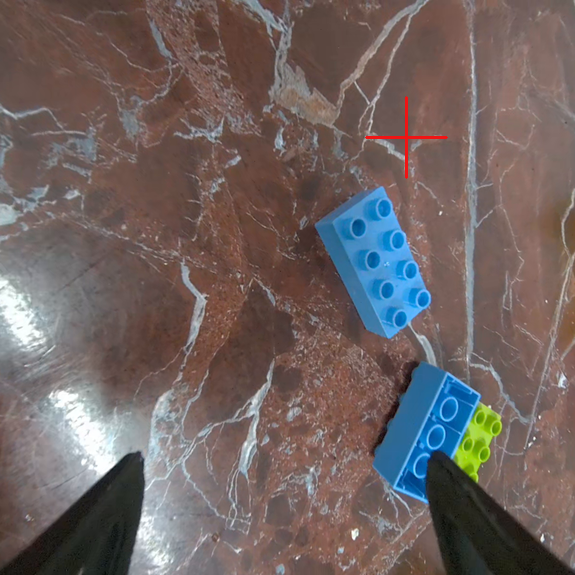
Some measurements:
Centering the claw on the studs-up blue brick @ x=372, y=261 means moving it 0.044 m right and 0.029 m up.
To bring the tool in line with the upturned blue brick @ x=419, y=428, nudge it right.
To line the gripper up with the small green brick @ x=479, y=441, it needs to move 0.120 m right.
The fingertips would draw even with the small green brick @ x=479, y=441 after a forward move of 0.071 m.
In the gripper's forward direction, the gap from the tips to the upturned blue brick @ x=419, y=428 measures 0.058 m.
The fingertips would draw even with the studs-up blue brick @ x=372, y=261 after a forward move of 0.080 m.
